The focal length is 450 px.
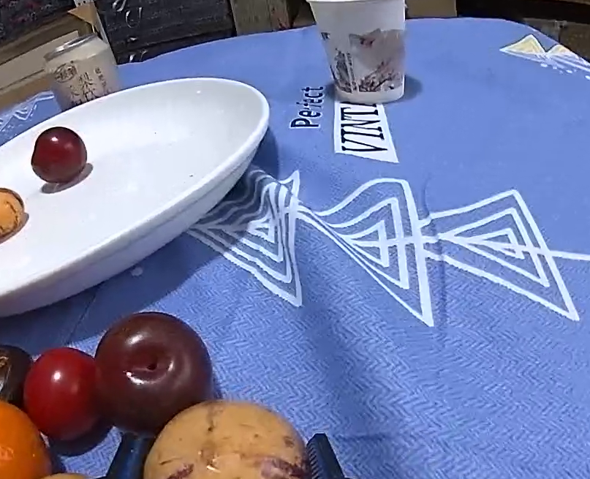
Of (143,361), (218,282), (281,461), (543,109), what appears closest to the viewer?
(281,461)

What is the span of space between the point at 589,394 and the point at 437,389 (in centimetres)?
5.6

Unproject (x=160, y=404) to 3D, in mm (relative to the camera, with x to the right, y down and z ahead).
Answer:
(-38, 46, 118)

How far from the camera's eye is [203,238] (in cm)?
21.8

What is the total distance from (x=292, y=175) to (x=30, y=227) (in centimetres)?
16.3

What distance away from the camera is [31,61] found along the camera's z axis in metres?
1.173

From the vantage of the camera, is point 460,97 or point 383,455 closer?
point 383,455

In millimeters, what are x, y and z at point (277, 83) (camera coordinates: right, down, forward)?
(-12, -140, 386)

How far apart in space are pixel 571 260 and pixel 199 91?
268 mm

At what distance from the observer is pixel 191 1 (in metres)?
1.190

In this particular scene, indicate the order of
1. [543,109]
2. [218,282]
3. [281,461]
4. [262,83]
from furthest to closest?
1. [262,83]
2. [543,109]
3. [218,282]
4. [281,461]

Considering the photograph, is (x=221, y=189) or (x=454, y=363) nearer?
(x=454, y=363)

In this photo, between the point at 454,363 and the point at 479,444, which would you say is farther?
the point at 454,363

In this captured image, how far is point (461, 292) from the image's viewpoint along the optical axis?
0.165 m

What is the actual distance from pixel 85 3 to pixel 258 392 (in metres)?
1.413

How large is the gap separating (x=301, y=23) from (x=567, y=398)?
51.96 inches

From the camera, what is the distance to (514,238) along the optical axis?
7.34 inches

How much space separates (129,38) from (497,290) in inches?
55.15

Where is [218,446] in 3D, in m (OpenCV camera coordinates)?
(-0.017, 0.048, 0.096)

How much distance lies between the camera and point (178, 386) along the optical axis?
0.121 m

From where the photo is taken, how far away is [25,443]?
0.104 metres

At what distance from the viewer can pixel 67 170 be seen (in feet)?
0.898

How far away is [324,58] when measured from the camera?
1.389 ft
